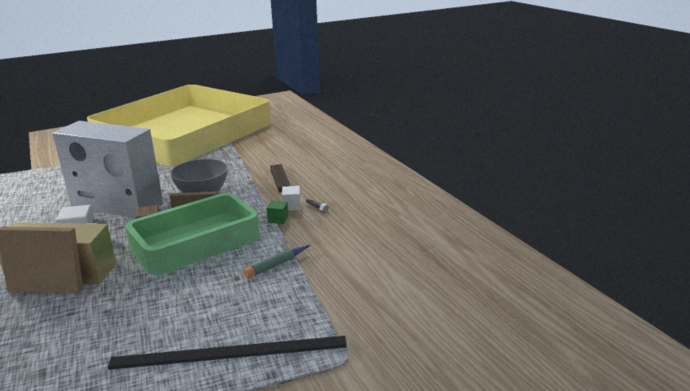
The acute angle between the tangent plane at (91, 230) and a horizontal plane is 0°.
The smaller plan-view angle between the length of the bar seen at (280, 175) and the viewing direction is 14°.
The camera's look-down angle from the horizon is 26°.
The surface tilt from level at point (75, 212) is 0°.
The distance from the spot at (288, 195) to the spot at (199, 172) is 172 mm.
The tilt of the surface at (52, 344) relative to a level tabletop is 0°.
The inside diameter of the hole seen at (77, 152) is 30 mm.
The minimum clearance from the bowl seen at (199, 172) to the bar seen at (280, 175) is 80 mm.
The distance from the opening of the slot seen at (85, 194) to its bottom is 5 mm.
